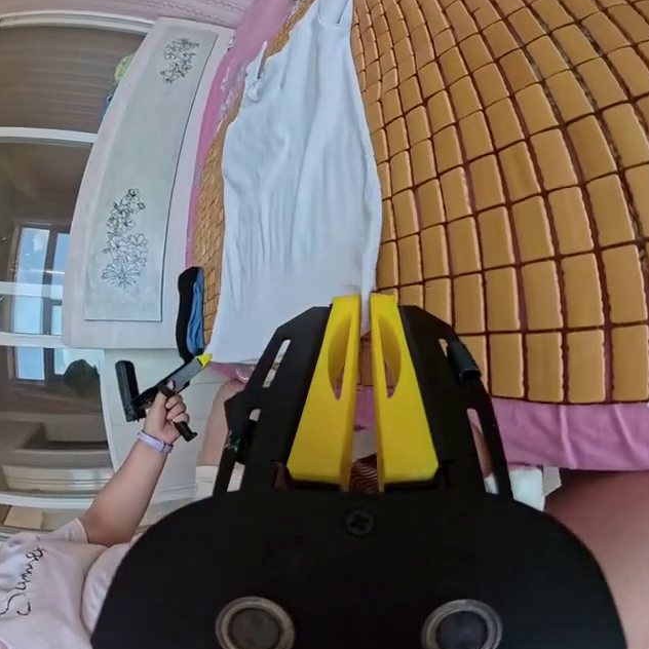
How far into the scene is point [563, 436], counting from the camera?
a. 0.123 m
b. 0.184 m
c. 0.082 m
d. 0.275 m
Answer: a
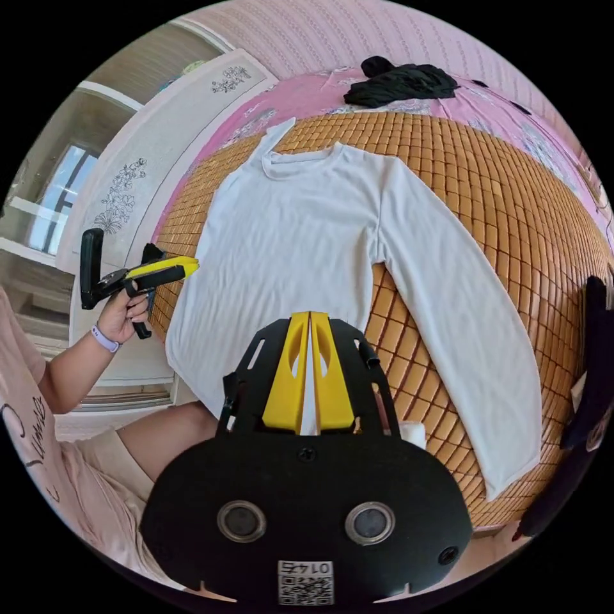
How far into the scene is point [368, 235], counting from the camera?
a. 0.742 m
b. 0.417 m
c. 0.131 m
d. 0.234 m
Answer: d
